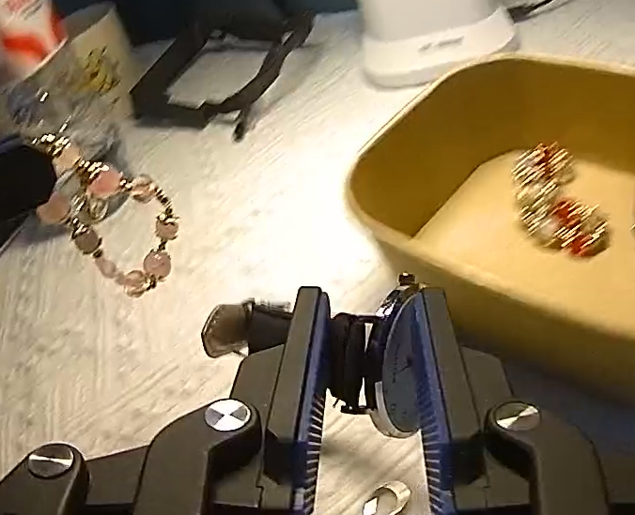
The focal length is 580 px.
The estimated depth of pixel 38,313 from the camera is 30.1 cm.
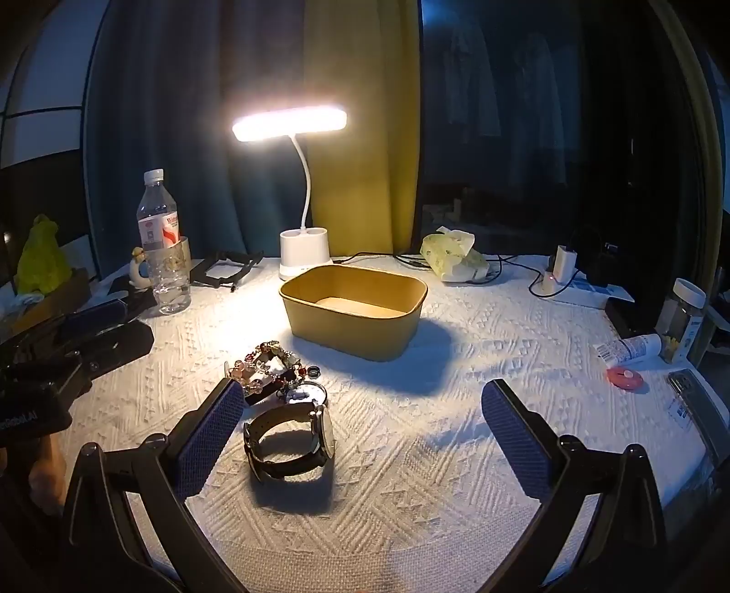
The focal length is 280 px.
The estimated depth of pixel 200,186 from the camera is 50.5 cm.
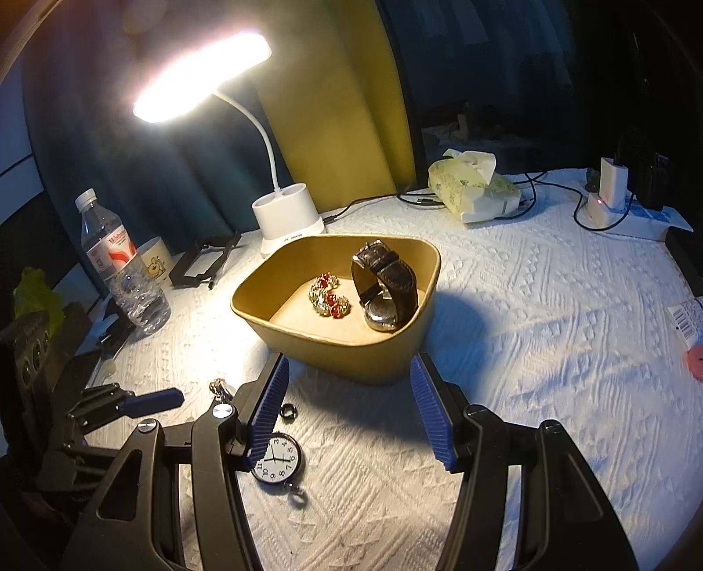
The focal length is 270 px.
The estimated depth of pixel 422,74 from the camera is 33.1 cm.
